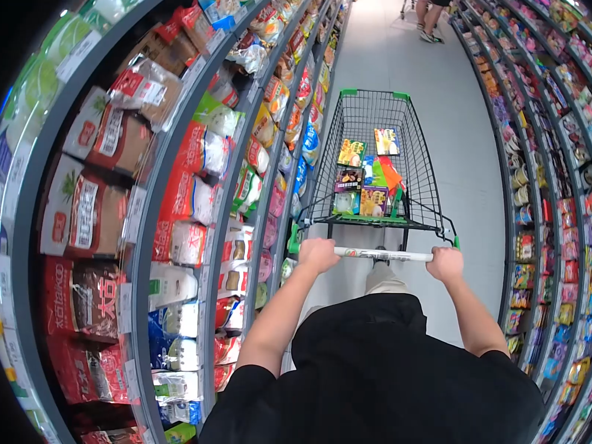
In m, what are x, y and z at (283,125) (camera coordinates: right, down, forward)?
(-0.072, -0.466, 1.031)

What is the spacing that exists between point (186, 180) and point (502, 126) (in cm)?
230.5

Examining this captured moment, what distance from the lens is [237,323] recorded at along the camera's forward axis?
2.707ft

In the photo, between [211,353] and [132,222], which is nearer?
[132,222]

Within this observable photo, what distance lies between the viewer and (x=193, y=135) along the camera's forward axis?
0.563 meters

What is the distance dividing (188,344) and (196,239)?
30.7 cm

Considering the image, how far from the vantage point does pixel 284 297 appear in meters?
0.499

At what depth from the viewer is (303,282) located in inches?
21.04

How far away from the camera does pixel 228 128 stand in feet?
2.236

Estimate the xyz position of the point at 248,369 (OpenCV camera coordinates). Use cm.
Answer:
(-9.4, 25.9, 33.5)

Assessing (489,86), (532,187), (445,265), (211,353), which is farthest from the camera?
(489,86)

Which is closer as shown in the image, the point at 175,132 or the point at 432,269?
the point at 175,132

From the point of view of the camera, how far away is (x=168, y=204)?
0.500 meters

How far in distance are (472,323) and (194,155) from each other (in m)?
0.814

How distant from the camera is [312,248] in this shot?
60.2 centimetres

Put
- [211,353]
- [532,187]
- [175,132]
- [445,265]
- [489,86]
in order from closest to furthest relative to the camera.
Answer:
[175,132]
[445,265]
[211,353]
[532,187]
[489,86]

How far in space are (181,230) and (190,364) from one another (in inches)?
15.35

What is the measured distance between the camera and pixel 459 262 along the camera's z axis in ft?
1.627

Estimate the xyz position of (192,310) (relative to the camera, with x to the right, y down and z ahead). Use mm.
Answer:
(-309, 248, 576)

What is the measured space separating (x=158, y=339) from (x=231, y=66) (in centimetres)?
96.4

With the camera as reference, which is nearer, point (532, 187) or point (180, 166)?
point (180, 166)

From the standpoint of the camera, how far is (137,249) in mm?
356

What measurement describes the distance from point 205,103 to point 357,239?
1.243m
